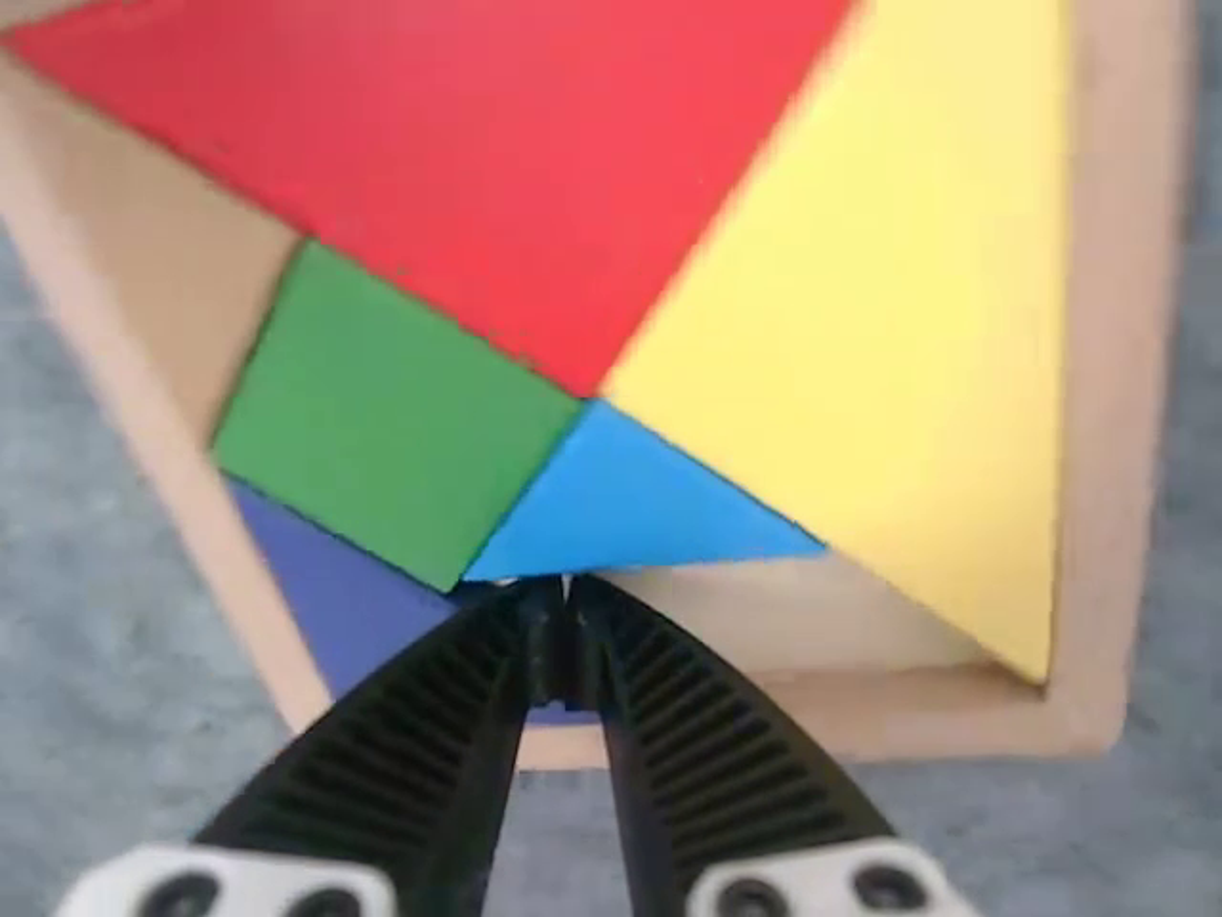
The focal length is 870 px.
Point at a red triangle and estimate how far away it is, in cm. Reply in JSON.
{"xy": [524, 161], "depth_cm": 10.2}
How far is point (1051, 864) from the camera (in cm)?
15.6
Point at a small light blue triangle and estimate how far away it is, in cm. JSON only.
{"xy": [617, 497], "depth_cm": 12.3}
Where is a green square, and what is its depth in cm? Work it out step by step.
Position in the image: (375, 419)
Edge pixels: (257, 348), (514, 498)
Size in pixels = √((514 - 257)² + (498 - 348)²) = 298 px
Real size ≈ 4.0 cm
Distance from the camera = focal length × real size / size in pixels = 870 × 4.0 / 298 = 11.7 cm
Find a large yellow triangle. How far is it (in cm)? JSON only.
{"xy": [850, 348], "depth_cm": 10.9}
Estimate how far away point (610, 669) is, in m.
0.108
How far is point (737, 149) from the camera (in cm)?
9.8
